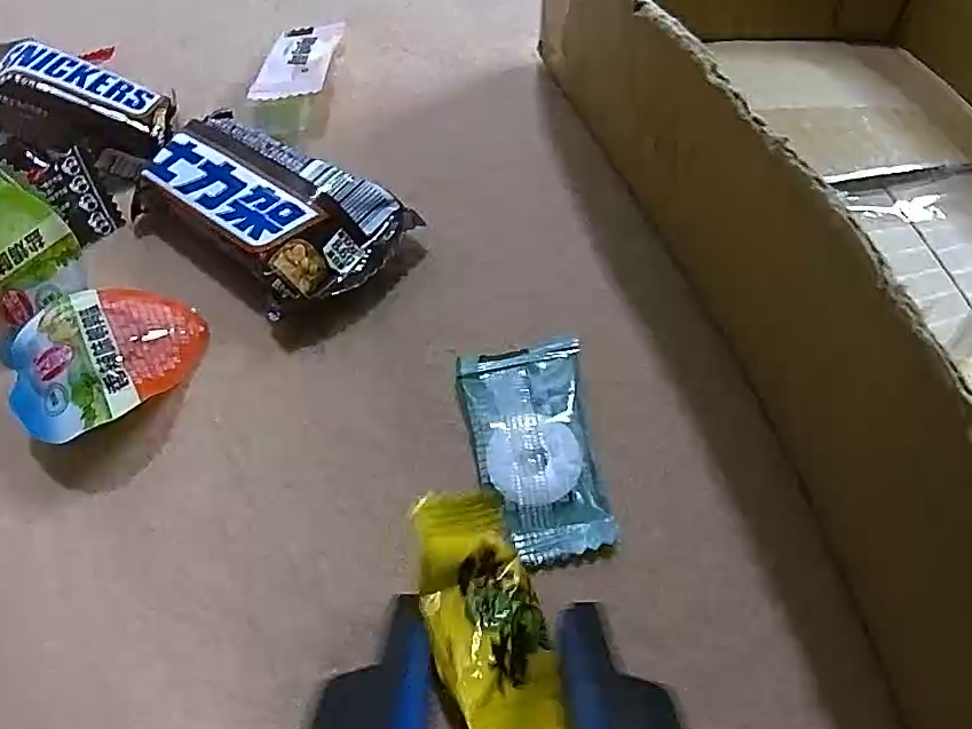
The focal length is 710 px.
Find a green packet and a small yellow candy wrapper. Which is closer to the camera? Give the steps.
Green packet: pixel (524, 404), depth ≈ 14.2 cm
Small yellow candy wrapper: pixel (486, 626), depth ≈ 11.6 cm
Comparison: 11.6 < 14.2
Closer: small yellow candy wrapper
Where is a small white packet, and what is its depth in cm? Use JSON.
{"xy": [295, 68], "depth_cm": 17.9}
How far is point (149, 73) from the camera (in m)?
0.206
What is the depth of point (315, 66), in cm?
18.0
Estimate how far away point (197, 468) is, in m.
0.140
